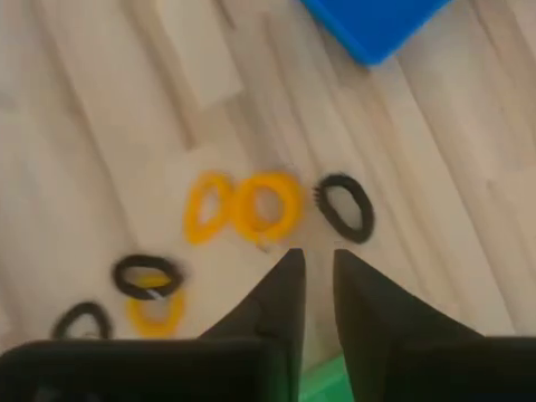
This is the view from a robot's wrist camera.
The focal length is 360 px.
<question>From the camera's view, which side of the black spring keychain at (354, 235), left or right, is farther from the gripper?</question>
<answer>Right</answer>
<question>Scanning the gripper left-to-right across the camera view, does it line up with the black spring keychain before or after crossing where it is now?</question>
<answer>After</answer>
